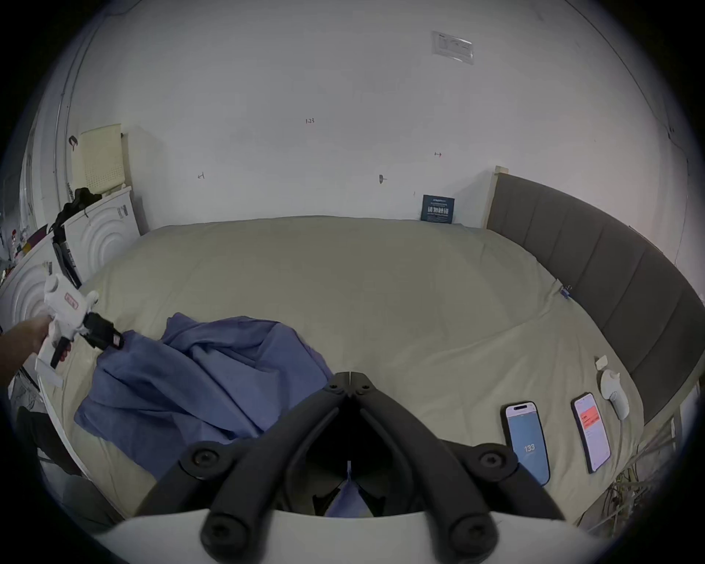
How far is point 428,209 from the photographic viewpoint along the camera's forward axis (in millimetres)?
1012

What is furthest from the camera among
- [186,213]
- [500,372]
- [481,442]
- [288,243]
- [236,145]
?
[186,213]

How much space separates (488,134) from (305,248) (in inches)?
43.04

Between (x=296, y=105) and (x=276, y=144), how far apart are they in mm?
214

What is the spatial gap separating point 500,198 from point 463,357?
2.938 feet

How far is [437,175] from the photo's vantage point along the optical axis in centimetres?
91.3

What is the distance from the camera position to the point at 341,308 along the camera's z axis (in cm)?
41.7

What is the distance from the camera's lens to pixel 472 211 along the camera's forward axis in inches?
39.50

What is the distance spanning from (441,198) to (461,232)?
0.848 feet

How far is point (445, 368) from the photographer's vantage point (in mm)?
300

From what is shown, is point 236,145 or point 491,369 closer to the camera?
point 491,369

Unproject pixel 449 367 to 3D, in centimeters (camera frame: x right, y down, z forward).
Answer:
(15.9, 14.0, 30.1)

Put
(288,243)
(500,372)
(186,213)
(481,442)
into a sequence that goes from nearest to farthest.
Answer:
(481,442) < (500,372) < (288,243) < (186,213)

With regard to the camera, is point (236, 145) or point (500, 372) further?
point (236, 145)

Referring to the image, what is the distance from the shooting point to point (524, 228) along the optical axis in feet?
2.104

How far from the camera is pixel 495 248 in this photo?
26.28 inches

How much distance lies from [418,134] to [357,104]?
0.323 metres

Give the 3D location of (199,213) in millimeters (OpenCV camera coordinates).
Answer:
(-923, -418, 998)

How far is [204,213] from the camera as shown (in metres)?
0.999

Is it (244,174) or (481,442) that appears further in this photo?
(244,174)

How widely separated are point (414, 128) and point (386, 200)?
1.304 ft

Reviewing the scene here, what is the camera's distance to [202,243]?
0.696m

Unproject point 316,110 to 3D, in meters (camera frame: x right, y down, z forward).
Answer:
(-0.166, -0.794, 0.741)
